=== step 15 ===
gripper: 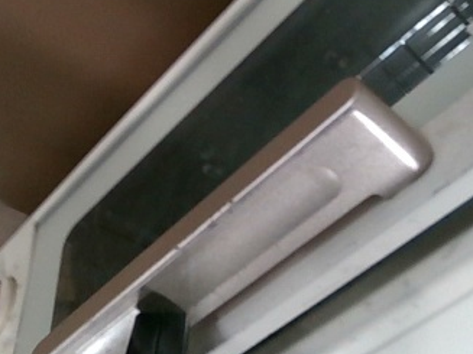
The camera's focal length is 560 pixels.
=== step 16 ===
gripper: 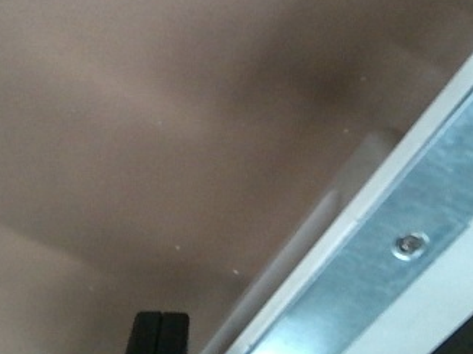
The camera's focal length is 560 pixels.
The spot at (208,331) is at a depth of 20.8 cm.
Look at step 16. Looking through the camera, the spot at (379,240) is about 12.0 cm away.
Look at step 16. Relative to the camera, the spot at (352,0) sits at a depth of 14.8 cm.
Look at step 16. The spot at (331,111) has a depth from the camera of 16.4 cm.
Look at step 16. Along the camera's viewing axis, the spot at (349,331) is 13.5 cm out.
